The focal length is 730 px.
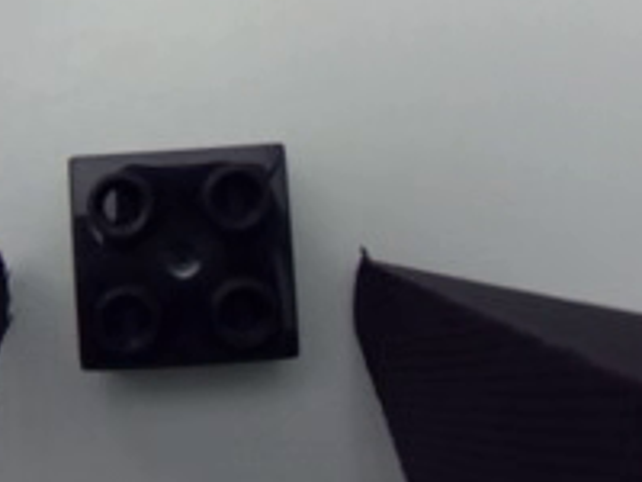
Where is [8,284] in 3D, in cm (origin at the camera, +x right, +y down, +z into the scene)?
(-5.1, 0.9, 11.4)

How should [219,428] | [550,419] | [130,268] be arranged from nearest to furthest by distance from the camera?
[550,419]
[130,268]
[219,428]

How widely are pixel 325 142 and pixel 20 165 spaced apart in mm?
53

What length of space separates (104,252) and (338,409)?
5.0cm

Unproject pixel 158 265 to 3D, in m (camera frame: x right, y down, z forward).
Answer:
(-0.023, 0.004, 0.103)

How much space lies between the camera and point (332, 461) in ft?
0.412

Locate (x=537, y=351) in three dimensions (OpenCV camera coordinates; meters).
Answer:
(0.021, 0.011, 0.067)

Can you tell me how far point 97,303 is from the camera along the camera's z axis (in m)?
0.099

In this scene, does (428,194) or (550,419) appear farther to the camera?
(428,194)

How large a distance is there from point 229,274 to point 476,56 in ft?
0.203

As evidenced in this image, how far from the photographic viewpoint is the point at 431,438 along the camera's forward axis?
0.299 feet

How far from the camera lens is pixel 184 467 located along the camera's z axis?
121 mm

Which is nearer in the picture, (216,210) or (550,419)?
(550,419)

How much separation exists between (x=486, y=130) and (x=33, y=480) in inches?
3.99

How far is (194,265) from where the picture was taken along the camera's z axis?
0.104 metres

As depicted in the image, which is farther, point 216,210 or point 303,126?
point 303,126

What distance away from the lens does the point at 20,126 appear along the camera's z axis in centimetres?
11.5

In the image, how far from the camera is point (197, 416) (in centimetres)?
12.1

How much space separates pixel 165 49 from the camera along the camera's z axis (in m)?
0.119

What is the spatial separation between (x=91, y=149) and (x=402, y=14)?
0.060 m

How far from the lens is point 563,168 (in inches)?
5.23

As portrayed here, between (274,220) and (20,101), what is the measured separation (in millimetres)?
50

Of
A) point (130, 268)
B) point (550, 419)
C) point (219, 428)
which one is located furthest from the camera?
point (219, 428)
